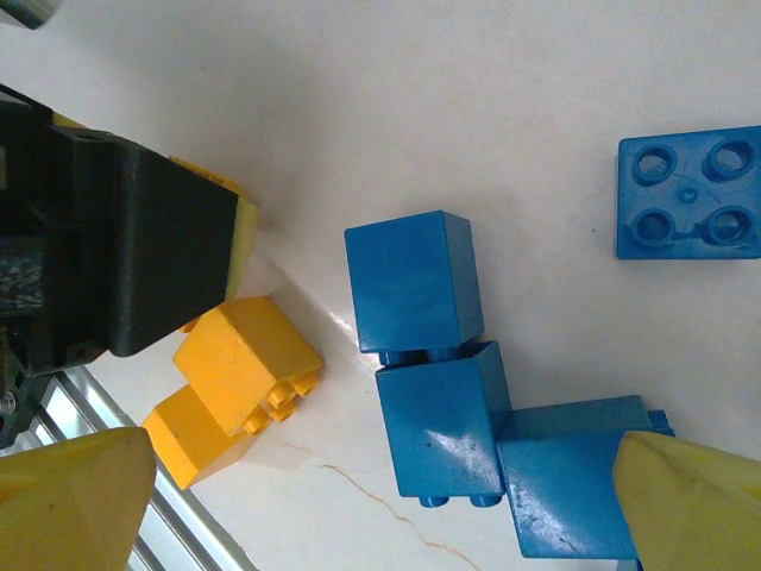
Prompt: With the camera looking straight north, which compass direction, east or west, leads from the blue bricks at (440,428) toward the flat blue brick at (690,192)?
[A] west
[B] east
Response: [B] east

Prompt: The blue bricks at (440,428) is not as close as the flat blue brick at (690,192) to which side edge of the photo, right or left?
[A] right
[B] left
Response: [A] right

Prompt: Picture a shutter sliding up over the image from the bottom. Which gets covered first: the flat blue brick at (690,192) or the blue bricks at (440,428)?
[A] the blue bricks
[B] the flat blue brick
Response: [A] the blue bricks

Prompt: If the screen darkens row by row starting at the top, which of the flat blue brick at (690,192) or the blue bricks at (440,428) goes dark first?
[A] the flat blue brick
[B] the blue bricks
Response: [A] the flat blue brick

